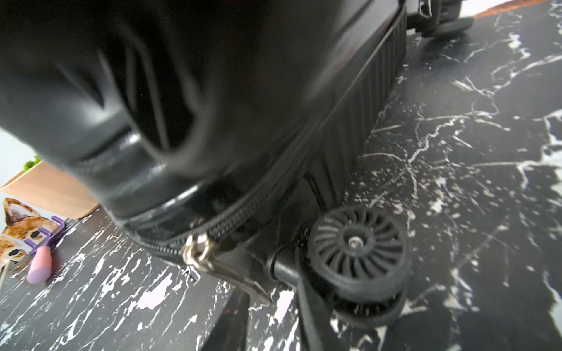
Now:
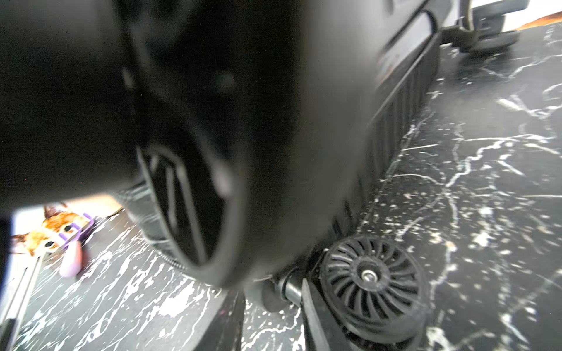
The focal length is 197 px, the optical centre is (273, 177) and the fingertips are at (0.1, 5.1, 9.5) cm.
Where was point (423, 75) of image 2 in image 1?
[391, 57]
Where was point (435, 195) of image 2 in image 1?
[399, 170]
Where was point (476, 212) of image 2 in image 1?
[433, 183]
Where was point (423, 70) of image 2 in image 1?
[391, 51]
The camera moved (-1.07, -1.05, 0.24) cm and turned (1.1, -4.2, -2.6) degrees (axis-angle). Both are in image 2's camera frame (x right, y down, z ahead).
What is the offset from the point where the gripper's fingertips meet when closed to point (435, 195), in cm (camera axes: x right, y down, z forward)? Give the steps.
Same point in image 1: (399, 170)
Lens distortion: small
Without the rotation = (399, 170) rotated by (-1.1, 4.2, 2.6) degrees = (420, 180)
Parallax in x = 420 - 435 = -15 px
Pixels from centre = 420 - 273 = 147 px
Depth = (focal length × move right - pixels from centre × move ahead) / parallax = (197 × (-1.07) - 147 × 0.24) / (-15) = (-210.79 - 35.28) / (-15) = -246.07 / (-15) = 16.4 cm
Right of the camera ≈ 13.6 cm
Down from the camera ≈ 1.3 cm
From the fingertips = (right, down, depth) - fingertips = (13.6, 1.3, 16.4) - (0.1, 5.1, 9.5) = (13.5, -3.8, 6.9) cm
Between the fingers? no
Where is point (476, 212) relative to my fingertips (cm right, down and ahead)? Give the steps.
Same point in image 1: (433, 183)
Lens distortion: small
Without the rotation = (433, 183) rotated by (-1.1, 4.2, 2.6) degrees = (458, 195)
Parallax in x = 458 - 476 = -18 px
Pixels from centre = 458 - 273 = 185 px
Depth = (focal length × move right - pixels from centre × move ahead) / parallax = (197 × (-1.07) - 185 × 0.24) / (-18) = (-210.79 - 44.4) / (-18) = -255.19 / (-18) = 14.2 cm
Right of the camera ≈ 14.7 cm
Down from the camera ≈ 2.3 cm
From the fingertips = (right, down, depth) - fingertips = (14.7, 2.3, 14.2) - (0.1, 5.1, 9.5) = (14.6, -2.8, 4.7) cm
Between the fingers? no
